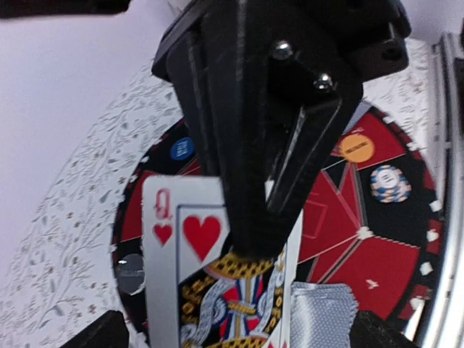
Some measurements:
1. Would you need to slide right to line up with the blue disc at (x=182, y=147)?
No.
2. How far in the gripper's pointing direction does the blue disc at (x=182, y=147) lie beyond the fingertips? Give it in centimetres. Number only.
38.0
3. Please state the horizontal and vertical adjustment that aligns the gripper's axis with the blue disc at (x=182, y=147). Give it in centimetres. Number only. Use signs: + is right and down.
[-9.7, 4.3]
